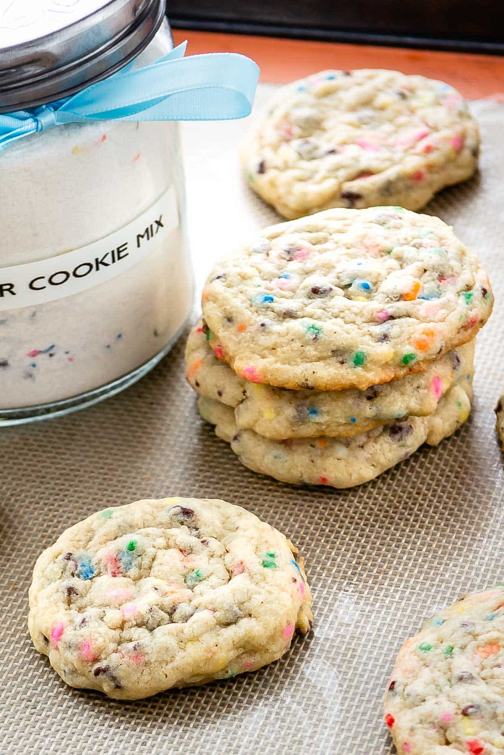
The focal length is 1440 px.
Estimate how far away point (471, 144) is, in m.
0.474
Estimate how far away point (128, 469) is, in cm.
40.3
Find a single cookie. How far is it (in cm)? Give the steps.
Pixel: (345, 300)
Endpoints: (206, 318), (487, 280)
Size in pixels = √((487 − 206)² + (318 − 280)²) = 284 px
True size ≈ 7.4 cm
Depth = focal length × true size ÷ size in pixels = 1440 × 7.4 ÷ 284 = 37.5 cm
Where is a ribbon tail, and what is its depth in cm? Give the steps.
Pixel: (172, 92)
Endpoints: (57, 112), (257, 80)
Size in pixels = √((257 − 57)² + (112 − 80)²) = 203 px
True size ≈ 5.2 cm
Depth = focal length × true size ÷ size in pixels = 1440 × 5.2 ÷ 203 = 36.9 cm
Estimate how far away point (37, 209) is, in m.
0.362
